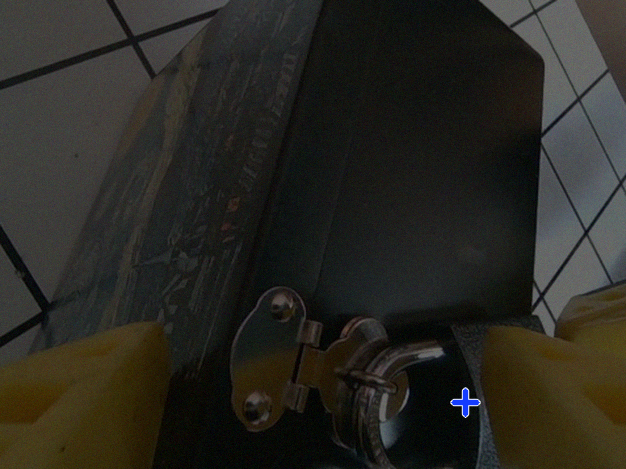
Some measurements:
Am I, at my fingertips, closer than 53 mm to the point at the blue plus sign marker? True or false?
True
